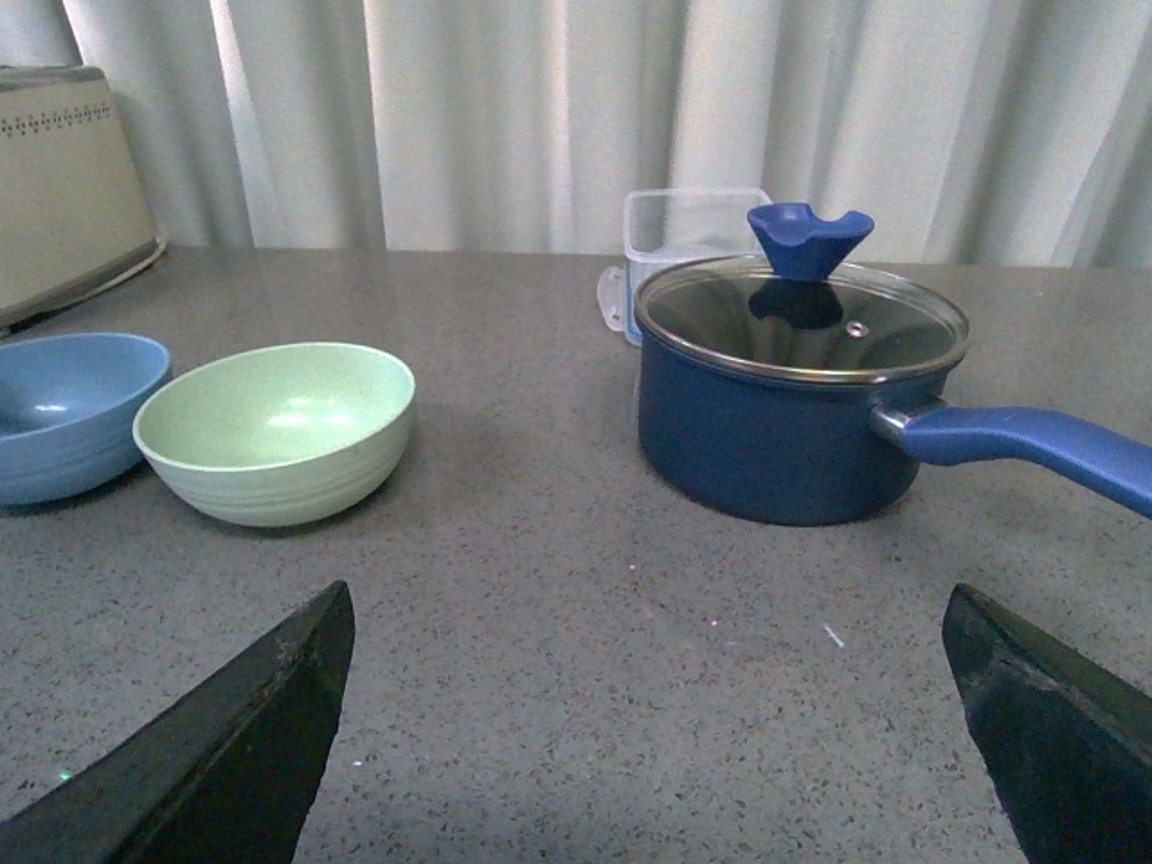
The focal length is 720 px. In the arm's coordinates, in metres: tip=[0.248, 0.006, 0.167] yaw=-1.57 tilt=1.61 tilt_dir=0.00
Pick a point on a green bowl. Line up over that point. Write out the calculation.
Green bowl: at (270, 436)
Where the gripper would land: below the image
Error right in the image: about -0.191 m
Error up in the image: about 0.294 m
Image right, in the arm's axes = (cos(yaw), sin(yaw)) = (cos(-1.57), sin(-1.57)) = (0.001, -1.000)
Image up, in the arm's axes = (-sin(yaw), cos(yaw)) = (1.000, 0.001)
Move = error right * image right + error up * image up = -0.191 * (0.001, -1.000) + 0.294 * (1.000, 0.001) = (0.294, 0.191) m
Goal = tip + move = (0.248, 0.006) + (0.294, 0.191) = (0.542, 0.197) m
Length of the move = sqrt(0.294^2 + 0.191^2) = 0.351 m
Lined up before moving (within 0.02 m)? 0.351 >= 0.02, so no
